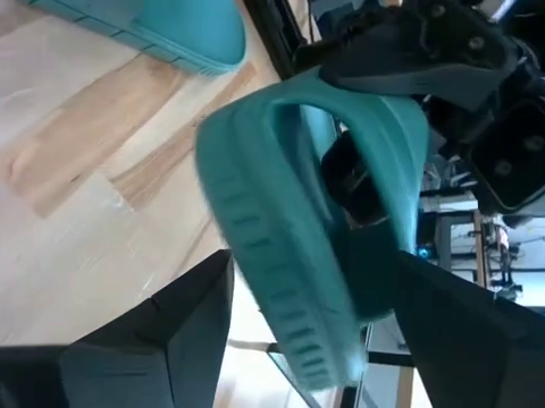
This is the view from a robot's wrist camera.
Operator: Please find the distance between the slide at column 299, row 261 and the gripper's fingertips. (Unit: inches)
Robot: Straight-line range from the fingertips to the slide at column 299, row 261: 0.5 in.
